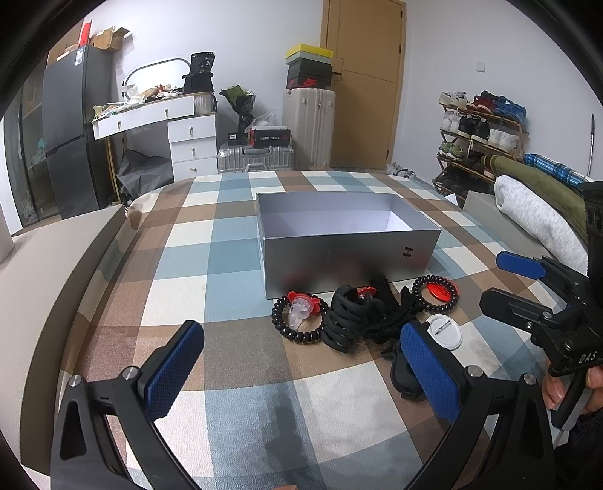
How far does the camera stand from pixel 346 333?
153 millimetres

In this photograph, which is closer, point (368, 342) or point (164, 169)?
point (368, 342)

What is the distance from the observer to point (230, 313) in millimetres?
193

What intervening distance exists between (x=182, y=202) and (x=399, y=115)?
8.220ft

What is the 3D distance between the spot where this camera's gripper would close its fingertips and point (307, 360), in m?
0.053

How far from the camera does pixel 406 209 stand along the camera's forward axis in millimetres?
268

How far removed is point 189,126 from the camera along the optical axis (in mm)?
1244

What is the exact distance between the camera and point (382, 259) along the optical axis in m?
0.215

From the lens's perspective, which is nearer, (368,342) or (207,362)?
(207,362)

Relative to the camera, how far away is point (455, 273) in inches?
10.22

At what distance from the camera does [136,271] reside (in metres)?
0.223

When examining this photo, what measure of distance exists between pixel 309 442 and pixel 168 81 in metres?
2.161

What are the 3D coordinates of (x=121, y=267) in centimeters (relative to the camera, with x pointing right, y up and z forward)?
(-22.4, -1.2, 22.4)

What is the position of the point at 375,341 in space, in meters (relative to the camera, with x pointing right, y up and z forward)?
(0.057, -0.065, 0.166)

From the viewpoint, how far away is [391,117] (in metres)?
2.020

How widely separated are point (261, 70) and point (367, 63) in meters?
1.028

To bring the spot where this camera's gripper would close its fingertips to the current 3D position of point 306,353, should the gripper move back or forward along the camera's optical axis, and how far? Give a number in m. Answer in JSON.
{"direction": "forward", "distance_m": 0.037}

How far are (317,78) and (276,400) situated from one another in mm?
1859

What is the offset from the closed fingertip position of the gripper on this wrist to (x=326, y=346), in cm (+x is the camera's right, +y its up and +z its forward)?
(2.0, -3.5, 4.3)

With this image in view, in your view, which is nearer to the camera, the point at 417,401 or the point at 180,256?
the point at 417,401

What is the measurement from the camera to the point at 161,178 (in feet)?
4.672

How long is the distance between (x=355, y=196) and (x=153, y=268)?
25.9 centimetres

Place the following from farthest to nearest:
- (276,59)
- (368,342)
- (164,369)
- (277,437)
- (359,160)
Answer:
(359,160)
(276,59)
(368,342)
(277,437)
(164,369)

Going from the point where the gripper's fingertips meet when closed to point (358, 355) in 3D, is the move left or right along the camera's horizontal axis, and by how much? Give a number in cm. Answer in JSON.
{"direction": "right", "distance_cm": 4.5}

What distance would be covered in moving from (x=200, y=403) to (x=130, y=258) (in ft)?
0.701

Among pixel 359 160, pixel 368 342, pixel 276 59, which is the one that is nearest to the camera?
pixel 368 342

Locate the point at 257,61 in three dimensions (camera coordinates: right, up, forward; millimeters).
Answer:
(-366, 1616, 1375)
